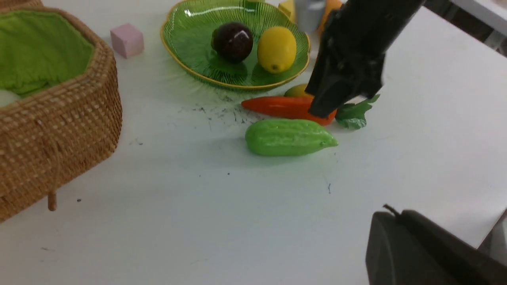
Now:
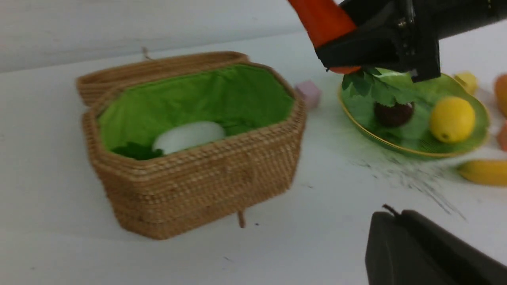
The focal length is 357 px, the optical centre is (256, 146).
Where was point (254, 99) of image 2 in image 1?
[49, 53]
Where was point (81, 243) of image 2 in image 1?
out of view
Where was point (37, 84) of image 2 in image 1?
out of view
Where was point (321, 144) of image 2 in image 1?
[150, 94]
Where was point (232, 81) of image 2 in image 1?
[13, 33]
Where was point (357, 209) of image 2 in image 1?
[195, 156]
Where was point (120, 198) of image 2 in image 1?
out of view
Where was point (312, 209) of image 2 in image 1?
[147, 167]
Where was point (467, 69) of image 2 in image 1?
out of view
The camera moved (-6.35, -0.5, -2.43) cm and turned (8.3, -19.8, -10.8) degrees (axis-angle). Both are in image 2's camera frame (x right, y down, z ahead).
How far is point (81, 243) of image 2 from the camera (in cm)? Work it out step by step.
Match in image 1: out of view, so can't triangulate
Estimated depth ≈ 43.0 cm
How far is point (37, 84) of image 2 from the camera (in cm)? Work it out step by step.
Match in image 1: out of view, so can't triangulate
Estimated depth ≈ 64.8 cm
